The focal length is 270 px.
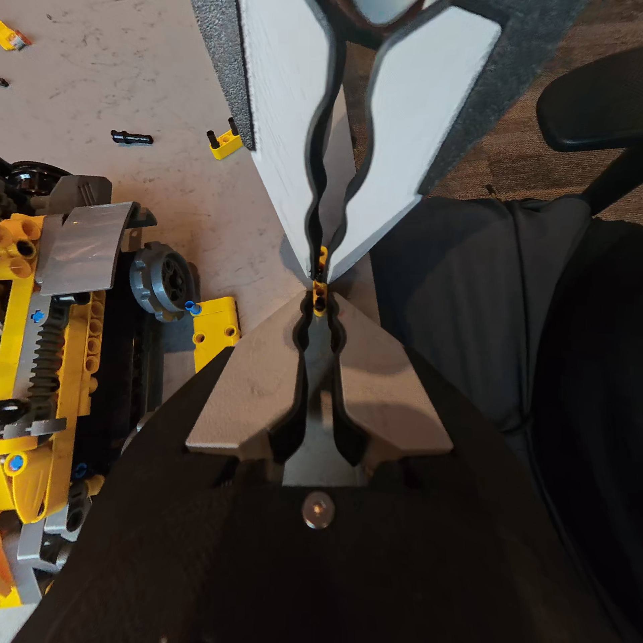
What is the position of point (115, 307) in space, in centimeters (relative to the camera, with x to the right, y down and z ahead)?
(-9.9, -0.7, 13.0)

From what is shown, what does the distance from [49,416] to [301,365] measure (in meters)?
0.09

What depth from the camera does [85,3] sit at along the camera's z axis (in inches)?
8.59

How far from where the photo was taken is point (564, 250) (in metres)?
0.24

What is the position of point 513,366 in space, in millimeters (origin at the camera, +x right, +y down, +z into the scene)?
(167, 39, 234)

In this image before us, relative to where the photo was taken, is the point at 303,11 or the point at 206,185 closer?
the point at 303,11

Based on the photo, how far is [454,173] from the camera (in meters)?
0.97

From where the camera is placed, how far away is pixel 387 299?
10.49 inches

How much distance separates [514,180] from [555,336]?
1.02m

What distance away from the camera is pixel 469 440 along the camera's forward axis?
0.216 ft

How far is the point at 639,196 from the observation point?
0.90 meters

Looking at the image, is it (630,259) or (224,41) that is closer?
(224,41)

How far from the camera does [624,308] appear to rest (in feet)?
0.61

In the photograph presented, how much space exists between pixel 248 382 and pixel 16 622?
16.8 centimetres

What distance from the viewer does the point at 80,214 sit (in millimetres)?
105

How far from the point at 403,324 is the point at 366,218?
6.98 inches

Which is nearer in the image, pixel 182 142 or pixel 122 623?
pixel 122 623

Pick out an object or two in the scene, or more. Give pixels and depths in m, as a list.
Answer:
- loose black pin [131,137]: 0.179 m
- beige table [139,69]: 0.200 m
- grey wheel hub [163,280]: 0.131 m
- small yellow holed beam [319,302]: 0.143 m
